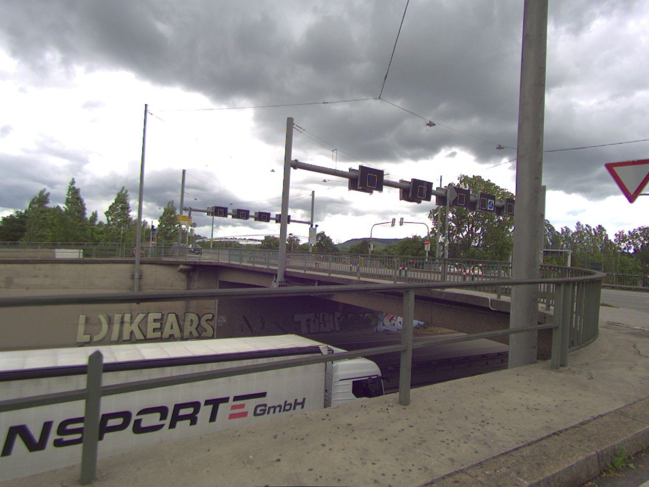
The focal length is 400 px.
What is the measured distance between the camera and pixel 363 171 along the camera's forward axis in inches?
924

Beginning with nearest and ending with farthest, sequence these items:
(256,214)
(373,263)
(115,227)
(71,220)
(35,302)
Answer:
(373,263), (35,302), (115,227), (71,220), (256,214)

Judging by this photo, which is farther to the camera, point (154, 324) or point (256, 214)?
point (256, 214)

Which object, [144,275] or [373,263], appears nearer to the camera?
[373,263]

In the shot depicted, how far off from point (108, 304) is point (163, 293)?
159 inches

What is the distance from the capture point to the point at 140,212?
30.4 meters

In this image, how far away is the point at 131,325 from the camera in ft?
99.4

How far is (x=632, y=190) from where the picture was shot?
7.30m

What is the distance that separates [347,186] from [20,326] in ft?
79.1

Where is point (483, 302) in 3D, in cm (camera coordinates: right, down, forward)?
(441, 159, 1131)

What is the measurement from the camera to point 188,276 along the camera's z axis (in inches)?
1293

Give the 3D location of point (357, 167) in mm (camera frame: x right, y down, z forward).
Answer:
(1929, -4236, 23398)

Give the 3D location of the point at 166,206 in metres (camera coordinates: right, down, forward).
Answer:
(-17.27, -3.85, 42.64)

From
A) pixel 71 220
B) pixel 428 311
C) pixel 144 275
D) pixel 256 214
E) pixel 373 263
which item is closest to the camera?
pixel 428 311

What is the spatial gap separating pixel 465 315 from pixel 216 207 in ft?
140

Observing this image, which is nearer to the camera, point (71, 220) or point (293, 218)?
point (71, 220)

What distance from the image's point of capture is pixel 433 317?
1466 centimetres

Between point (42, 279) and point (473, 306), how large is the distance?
28.5 meters

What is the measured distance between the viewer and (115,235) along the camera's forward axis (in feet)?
131

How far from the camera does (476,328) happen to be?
13.2 metres

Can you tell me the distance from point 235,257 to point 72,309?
12827mm

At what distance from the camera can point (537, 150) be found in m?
5.20

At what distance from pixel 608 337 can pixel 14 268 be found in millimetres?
32507
